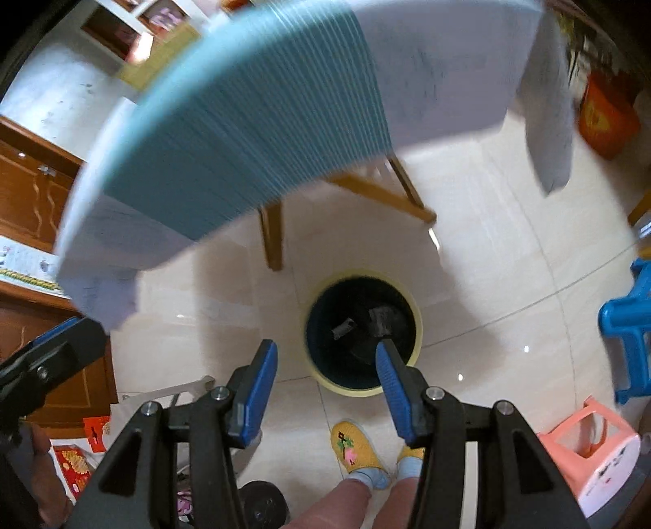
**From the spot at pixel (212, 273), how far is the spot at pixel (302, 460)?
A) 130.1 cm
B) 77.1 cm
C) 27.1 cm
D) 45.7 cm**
B

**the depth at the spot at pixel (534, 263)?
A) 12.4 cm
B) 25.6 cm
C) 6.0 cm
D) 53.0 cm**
D

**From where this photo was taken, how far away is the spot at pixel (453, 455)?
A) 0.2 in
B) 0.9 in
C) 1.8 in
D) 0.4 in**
C

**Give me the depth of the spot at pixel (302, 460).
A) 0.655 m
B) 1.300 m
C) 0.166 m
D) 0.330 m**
A

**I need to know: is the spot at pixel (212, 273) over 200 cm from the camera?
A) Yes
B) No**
B

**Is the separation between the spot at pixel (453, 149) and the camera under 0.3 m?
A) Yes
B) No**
B

